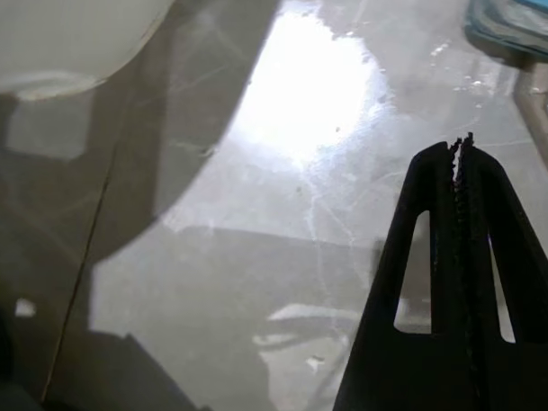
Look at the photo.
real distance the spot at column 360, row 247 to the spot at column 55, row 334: 299 mm.
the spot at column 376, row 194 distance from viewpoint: 546 mm.
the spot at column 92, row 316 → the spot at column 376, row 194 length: 293 mm.
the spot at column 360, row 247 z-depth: 552 mm.
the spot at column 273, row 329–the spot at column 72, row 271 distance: 195 mm.
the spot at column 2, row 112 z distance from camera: 590 mm.
